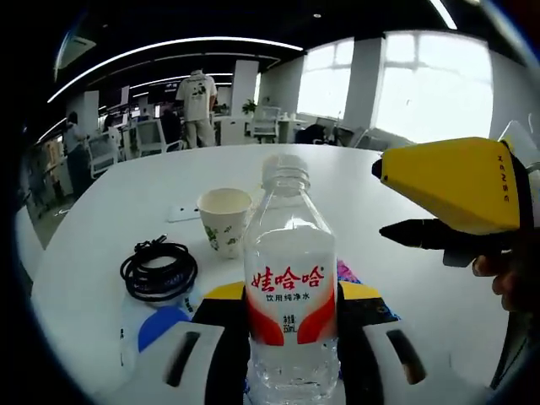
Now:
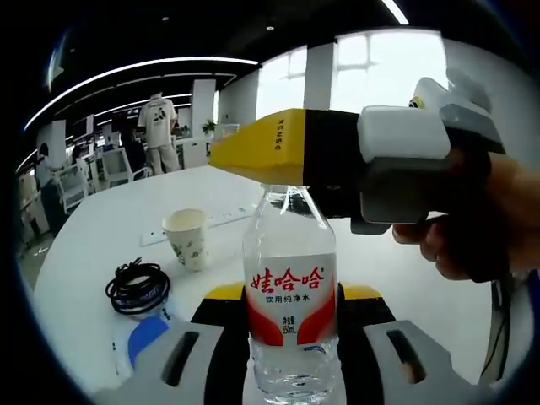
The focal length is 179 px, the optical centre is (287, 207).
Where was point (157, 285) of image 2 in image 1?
[182, 272]
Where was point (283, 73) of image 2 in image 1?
[328, 63]
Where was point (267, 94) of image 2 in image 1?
[311, 82]
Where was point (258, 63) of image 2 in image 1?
[303, 50]
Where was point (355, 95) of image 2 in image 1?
[400, 95]
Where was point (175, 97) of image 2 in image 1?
[216, 75]
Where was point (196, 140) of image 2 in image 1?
[234, 119]
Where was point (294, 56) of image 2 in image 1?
[340, 47]
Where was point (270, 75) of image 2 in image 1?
[315, 63]
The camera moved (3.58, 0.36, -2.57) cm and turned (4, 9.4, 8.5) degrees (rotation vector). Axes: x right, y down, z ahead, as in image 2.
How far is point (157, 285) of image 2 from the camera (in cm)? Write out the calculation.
Same point in image 1: (182, 272)
Lens distortion: too large to triangulate
Depth by eye ≈ 17.8 cm
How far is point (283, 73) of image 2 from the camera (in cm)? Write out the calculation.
Same point in image 1: (328, 63)
Lens distortion: too large to triangulate
Depth by eye ≈ 297.3 cm
